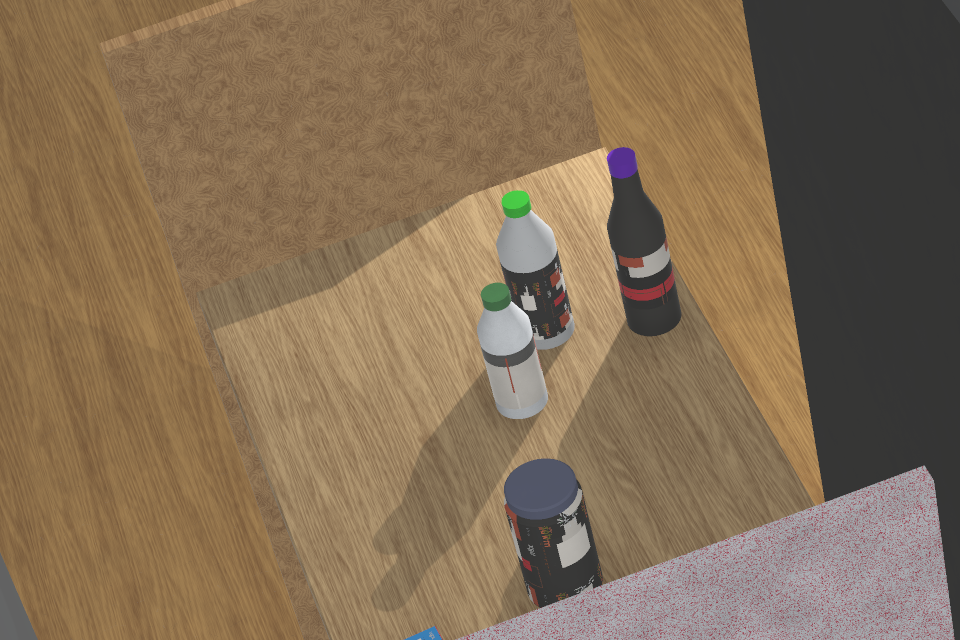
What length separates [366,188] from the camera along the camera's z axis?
361.7 centimetres

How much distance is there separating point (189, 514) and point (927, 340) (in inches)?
65.49

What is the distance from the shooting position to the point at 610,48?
5.257 m

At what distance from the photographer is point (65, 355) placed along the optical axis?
494.2 cm

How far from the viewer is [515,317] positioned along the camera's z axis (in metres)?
3.216

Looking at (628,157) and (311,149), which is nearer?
(628,157)

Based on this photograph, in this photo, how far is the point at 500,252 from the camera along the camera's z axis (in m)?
3.288

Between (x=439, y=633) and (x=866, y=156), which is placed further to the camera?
(x=866, y=156)

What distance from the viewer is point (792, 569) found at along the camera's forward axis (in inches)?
103.96

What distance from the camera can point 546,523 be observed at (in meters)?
2.987

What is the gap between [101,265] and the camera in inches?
200.40

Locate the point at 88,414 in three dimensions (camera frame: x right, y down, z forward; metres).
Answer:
(-0.612, 0.148, 4.829)

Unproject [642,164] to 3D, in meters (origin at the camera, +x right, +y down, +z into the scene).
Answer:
(0.264, -0.252, 5.017)

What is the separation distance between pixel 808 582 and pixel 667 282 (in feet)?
2.321

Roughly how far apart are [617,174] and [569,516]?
0.411m

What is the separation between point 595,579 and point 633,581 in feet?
1.519

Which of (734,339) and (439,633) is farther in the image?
(734,339)
